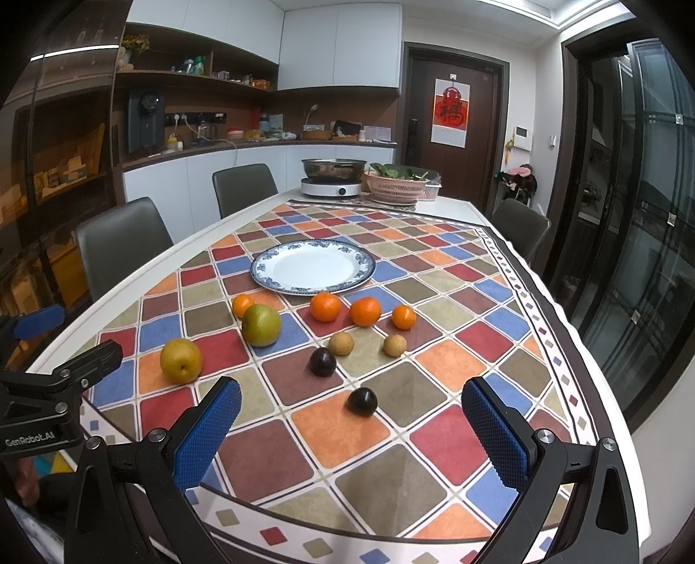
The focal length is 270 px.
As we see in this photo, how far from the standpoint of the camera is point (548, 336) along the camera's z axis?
338mm

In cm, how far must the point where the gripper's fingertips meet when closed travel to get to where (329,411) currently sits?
12.6

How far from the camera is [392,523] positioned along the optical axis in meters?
0.144

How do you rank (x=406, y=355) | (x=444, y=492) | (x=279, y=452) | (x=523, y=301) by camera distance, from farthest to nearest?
(x=523, y=301), (x=406, y=355), (x=279, y=452), (x=444, y=492)

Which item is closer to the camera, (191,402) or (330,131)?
(191,402)

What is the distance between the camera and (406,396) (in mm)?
251

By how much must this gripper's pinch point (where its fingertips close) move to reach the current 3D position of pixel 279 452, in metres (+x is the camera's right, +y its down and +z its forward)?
(-0.062, 0.092, 0.063)

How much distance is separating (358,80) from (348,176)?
1385 mm

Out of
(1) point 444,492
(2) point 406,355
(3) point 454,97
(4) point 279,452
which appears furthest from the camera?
(3) point 454,97

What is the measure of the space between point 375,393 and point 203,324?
242mm

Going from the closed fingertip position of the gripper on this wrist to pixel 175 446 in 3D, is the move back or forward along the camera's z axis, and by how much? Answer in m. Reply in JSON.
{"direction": "back", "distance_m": 0.072}

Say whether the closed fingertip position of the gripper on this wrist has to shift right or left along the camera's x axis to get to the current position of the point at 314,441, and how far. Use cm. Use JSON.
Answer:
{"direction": "left", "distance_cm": 3.3}

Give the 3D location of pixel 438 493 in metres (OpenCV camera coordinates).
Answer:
(0.069, 0.155, 0.164)

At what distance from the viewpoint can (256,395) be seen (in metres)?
0.241

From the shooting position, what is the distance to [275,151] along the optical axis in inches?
69.98

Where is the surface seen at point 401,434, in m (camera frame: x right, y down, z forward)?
(0.044, 0.121, 0.214)

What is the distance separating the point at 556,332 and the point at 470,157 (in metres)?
2.372

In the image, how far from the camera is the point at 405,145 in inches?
84.17

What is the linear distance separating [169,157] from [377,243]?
106.2cm

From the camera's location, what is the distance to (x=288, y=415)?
0.738 ft

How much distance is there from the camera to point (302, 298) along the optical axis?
1.280ft

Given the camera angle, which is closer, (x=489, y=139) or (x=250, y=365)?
(x=250, y=365)

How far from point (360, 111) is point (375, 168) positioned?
4.740 ft

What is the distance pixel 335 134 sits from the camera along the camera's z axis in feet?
6.521

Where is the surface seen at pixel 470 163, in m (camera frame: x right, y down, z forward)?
(1.123, -1.284, 2.126)

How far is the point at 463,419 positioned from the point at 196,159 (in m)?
1.472
